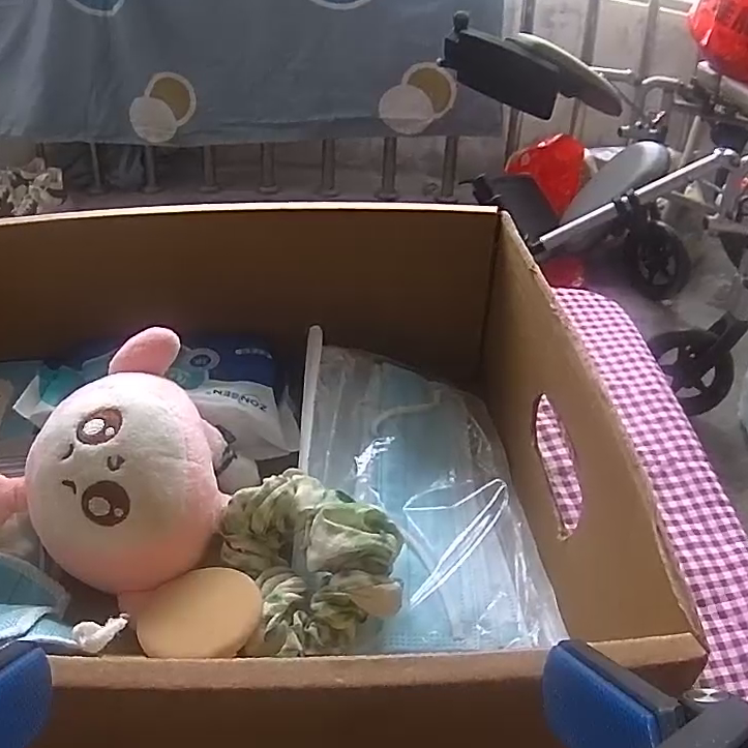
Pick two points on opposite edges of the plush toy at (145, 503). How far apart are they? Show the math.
Actual size ≈ 8.9 cm
Opposite edges: (58, 407), (200, 563)
Size in pixels = sqrt((200 - 58)^2 + (563 - 407)^2) = 211 px
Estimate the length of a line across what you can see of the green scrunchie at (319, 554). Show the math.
Actual size ≈ 7.2 cm
Opposite edges: (223, 562), (393, 562)
Size in pixels = 393 - 223 = 170 px
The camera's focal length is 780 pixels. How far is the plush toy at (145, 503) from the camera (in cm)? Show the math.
Distance from the camera = focal length * actual size / size in pixels = 780 * 8.9 / 211 = 32.9 cm
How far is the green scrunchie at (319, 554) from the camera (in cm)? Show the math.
Distance from the camera = focal length * actual size / size in pixels = 780 * 7.2 / 170 = 33.0 cm
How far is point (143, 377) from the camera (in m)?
0.337
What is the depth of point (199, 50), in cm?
151.0
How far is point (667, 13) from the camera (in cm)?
138.7
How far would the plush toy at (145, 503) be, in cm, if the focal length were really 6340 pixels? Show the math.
Distance from the camera = focal length * actual size / size in pixels = 6340 * 8.9 / 211 = 267.4 cm
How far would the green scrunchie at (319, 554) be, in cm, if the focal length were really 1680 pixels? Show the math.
Distance from the camera = focal length * actual size / size in pixels = 1680 * 7.2 / 170 = 71.2 cm
